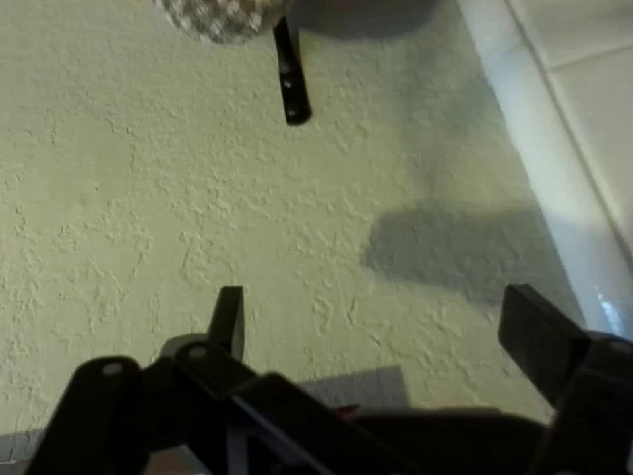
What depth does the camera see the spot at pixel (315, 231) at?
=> approx. 0.239 metres
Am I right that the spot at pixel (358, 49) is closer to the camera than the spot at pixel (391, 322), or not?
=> no
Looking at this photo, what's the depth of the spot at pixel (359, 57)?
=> approx. 0.274 metres
